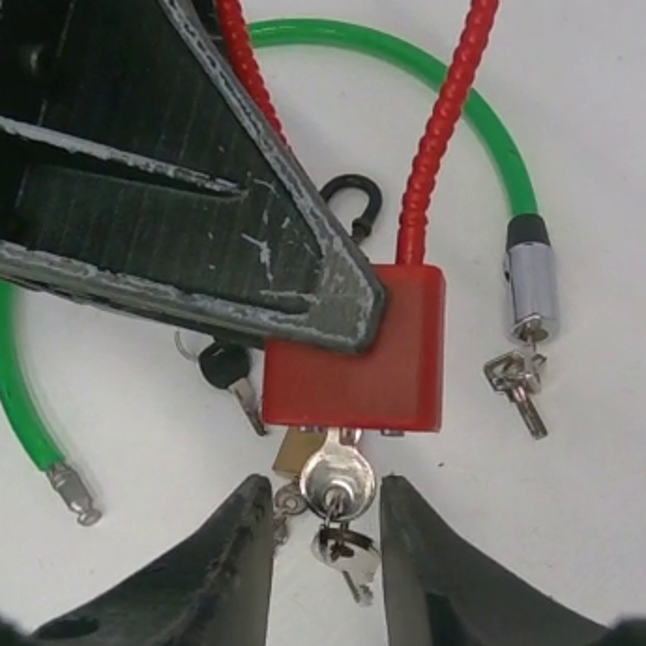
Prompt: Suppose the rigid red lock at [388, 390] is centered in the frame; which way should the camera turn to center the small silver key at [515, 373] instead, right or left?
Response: Right.

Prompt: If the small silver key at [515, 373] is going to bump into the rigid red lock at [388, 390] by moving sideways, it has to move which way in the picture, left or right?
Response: Left.

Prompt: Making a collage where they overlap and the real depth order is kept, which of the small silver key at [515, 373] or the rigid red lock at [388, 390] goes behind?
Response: The small silver key.

